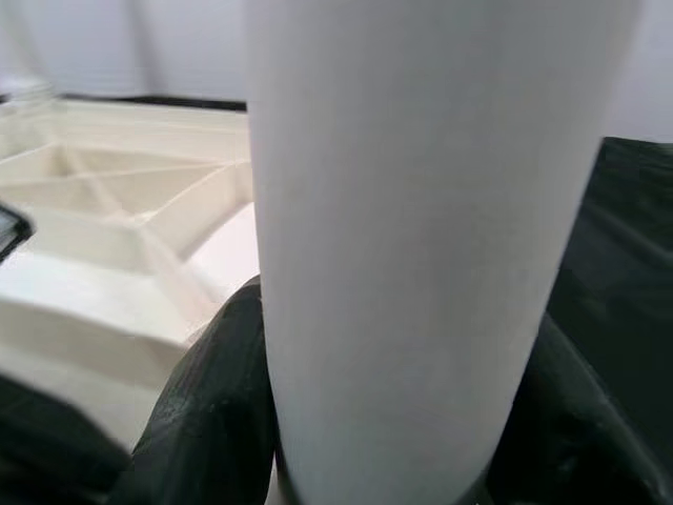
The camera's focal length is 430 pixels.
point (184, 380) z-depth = 6 cm
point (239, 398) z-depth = 5 cm
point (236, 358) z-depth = 6 cm
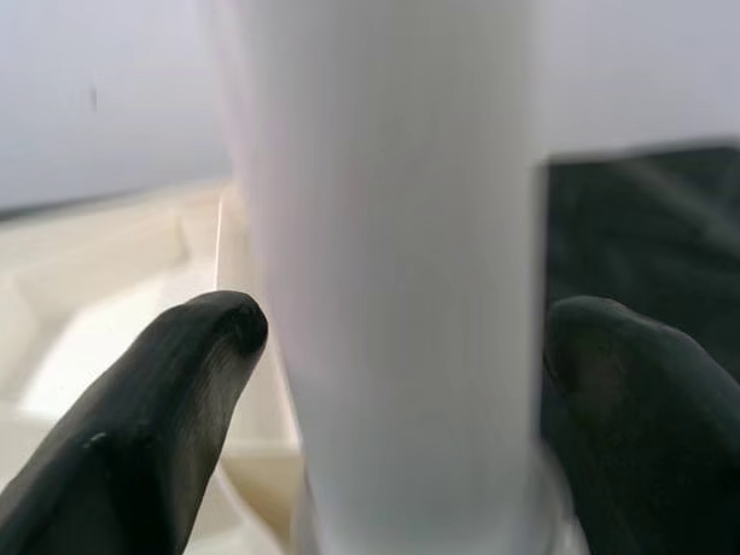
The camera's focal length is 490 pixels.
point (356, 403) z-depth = 8 cm
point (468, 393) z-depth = 8 cm
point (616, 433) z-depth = 8 cm
